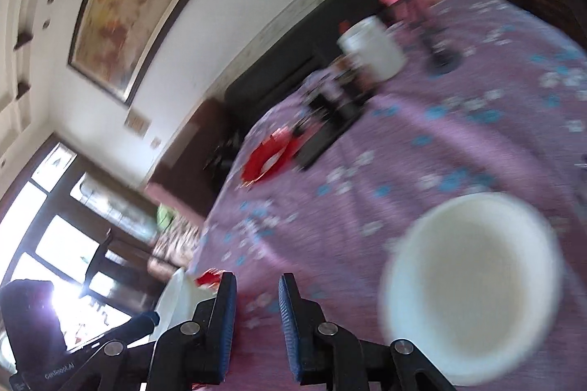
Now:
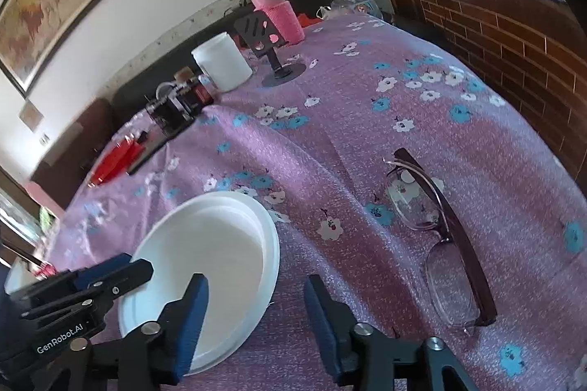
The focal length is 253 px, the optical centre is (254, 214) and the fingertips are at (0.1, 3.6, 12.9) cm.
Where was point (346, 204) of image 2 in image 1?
[571, 204]
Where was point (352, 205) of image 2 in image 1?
[573, 205]
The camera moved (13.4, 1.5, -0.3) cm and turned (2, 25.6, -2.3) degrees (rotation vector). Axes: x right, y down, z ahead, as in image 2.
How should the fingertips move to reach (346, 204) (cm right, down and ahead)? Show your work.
In image 1: (571, 204)
Lens distortion: too large to triangulate
Depth by eye: about 18.3 cm
Right of the camera: about 7.0 cm
Down from the camera: about -0.7 cm
From the fingertips = (right, down, depth) - fingertips = (7.0, -0.7, 18.3) - (0.1, 3.6, 12.9) = (6.9, -4.3, 5.4) cm
Between the fingers? no
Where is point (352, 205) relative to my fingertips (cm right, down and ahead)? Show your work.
In image 1: (573, 205)
Lens distortion: too large to triangulate
Depth by eye: about 17.9 cm
Right of the camera: about 7.3 cm
Down from the camera: about -0.7 cm
From the fingertips = (right, down, depth) - fingertips = (7.3, -0.7, 17.9) - (0.1, 3.6, 12.9) = (7.2, -4.3, 5.0) cm
Between the fingers? no
